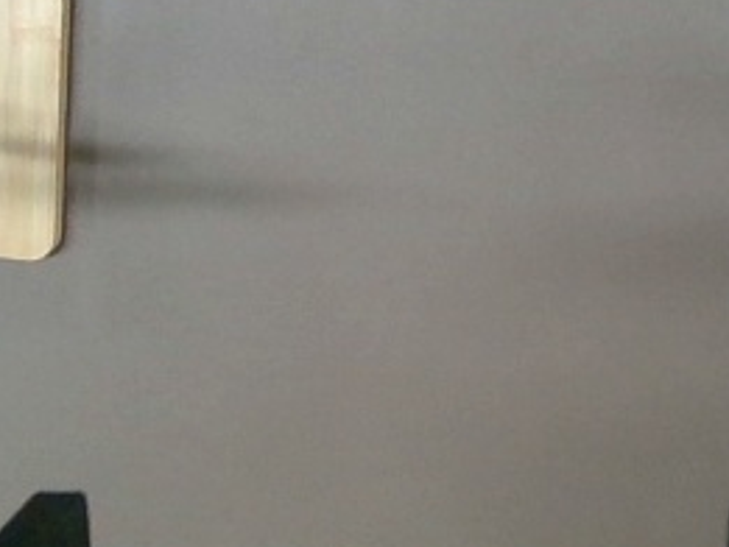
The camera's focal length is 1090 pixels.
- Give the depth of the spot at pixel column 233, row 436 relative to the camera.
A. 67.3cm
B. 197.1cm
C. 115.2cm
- A
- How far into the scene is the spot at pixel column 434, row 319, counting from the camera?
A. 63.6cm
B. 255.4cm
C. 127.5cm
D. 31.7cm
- A
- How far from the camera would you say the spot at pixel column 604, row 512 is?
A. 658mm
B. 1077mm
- A
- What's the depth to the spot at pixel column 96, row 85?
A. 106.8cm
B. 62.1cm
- B
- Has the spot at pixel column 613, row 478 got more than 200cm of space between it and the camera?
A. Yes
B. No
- B
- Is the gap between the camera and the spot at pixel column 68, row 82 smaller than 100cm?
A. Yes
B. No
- A
